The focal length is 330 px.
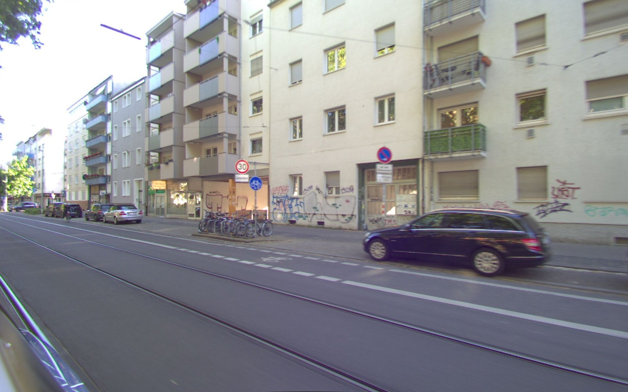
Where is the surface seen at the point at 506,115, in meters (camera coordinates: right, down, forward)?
(7.60, -2.98, 12.54)

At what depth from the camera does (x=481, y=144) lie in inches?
492

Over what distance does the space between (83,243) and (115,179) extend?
32.4 meters

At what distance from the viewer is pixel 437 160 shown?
14.1 metres

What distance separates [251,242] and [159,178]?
19671 millimetres

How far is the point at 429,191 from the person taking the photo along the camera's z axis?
14.6 meters

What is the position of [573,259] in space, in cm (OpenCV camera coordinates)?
(697, 166, 860)

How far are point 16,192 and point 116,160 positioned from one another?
142 ft

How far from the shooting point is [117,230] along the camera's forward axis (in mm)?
19934

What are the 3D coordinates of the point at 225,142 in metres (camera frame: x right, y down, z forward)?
(-5.92, -3.59, 23.02)

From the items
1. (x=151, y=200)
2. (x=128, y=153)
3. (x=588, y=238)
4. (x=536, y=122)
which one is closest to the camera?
(x=588, y=238)

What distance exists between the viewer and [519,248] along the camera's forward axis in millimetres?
6813

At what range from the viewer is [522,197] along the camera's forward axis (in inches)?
486

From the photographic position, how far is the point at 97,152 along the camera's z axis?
48.9 m

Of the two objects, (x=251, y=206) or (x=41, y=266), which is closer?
(x=41, y=266)

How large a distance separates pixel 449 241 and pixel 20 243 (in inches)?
582

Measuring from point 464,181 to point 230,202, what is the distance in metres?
16.6

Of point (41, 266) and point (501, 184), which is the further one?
point (501, 184)

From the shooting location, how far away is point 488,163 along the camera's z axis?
1298 cm

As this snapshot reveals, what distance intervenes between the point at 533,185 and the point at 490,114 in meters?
3.07

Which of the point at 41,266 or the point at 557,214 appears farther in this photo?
the point at 557,214

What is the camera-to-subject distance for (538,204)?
38.9ft

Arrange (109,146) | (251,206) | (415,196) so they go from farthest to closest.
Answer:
(109,146) > (251,206) > (415,196)
